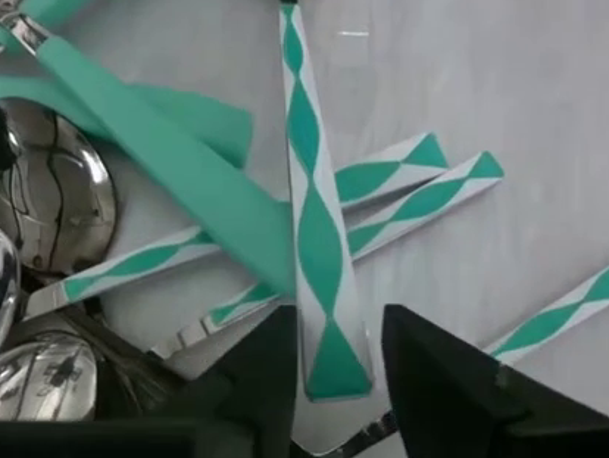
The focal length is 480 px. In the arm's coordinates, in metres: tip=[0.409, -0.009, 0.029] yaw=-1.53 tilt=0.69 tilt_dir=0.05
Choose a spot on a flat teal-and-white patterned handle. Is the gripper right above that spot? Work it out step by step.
Flat teal-and-white patterned handle: at (314, 226)
Spot straight below the gripper: (338, 322)
Offset right in the picture ≈ -0.006 m
Offset up in the picture ≈ 0.021 m
Picture right, in the arm's axes = (cos(yaw), sin(yaw)) = (cos(-1.53), sin(-1.53)) = (0.041, -0.999)
Picture up, in the arm's axes = (-sin(yaw), cos(yaw)) = (0.999, 0.041)
Move = offset right · picture right + offset up · picture up = -0.006 · (0.041, -0.999) + 0.021 · (0.999, 0.041) = (0.021, 0.007) m
Target = tip + move = (0.409, -0.009) + (0.021, 0.007) = (0.430, -0.002) m
Length of the move = √(0.021² + 0.007²) = 0.022 m
Lined up (within 0.02 m)? 0.022 ≥ 0.02, so no
